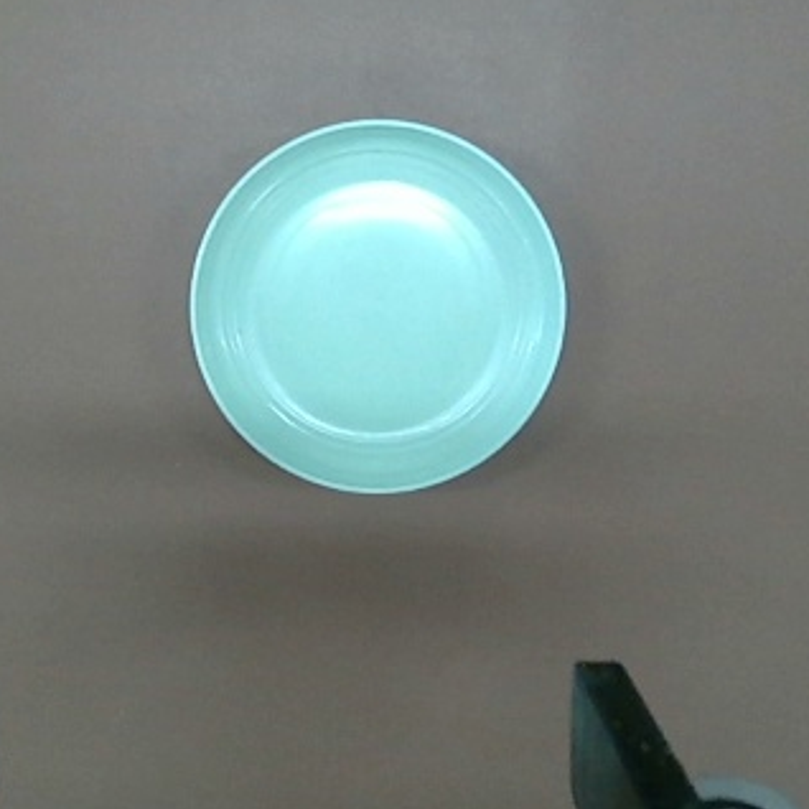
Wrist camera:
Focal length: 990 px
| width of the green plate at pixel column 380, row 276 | 7.8 inches |
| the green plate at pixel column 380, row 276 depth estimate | 21.2 inches |
